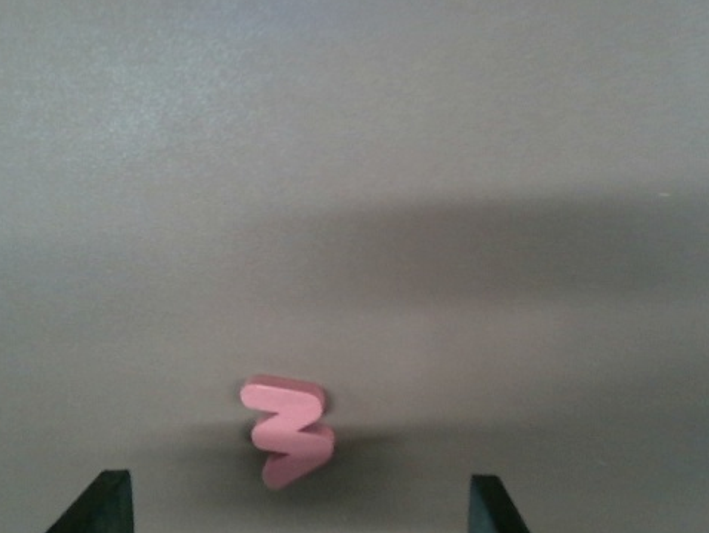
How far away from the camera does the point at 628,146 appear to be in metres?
0.16

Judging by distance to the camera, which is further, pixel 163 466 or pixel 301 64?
pixel 163 466

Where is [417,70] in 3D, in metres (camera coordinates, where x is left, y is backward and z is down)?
(-0.018, -0.164, -0.055)

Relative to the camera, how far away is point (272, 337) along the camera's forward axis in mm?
179

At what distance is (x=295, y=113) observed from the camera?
16.8 cm

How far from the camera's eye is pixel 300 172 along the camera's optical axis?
0.17 metres

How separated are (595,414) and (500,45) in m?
0.11

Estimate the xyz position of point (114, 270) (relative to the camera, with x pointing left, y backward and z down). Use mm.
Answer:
(75, -179, 1)

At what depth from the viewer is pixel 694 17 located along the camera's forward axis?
15.7 cm

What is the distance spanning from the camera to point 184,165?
6.77 inches

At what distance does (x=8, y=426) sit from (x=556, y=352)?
182 mm

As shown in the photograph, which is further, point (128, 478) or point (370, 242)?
point (370, 242)

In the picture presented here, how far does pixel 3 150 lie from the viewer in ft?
0.57

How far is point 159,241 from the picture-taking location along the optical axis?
176 mm

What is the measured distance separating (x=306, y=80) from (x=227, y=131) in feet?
0.09

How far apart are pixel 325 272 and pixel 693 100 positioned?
4.50 inches

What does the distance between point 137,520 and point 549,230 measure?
166 mm

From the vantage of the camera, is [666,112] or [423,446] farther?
[423,446]

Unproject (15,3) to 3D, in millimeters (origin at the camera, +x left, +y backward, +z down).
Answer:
(100, -167, -77)

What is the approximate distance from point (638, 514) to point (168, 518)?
0.509ft

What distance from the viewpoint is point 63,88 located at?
0.17 meters
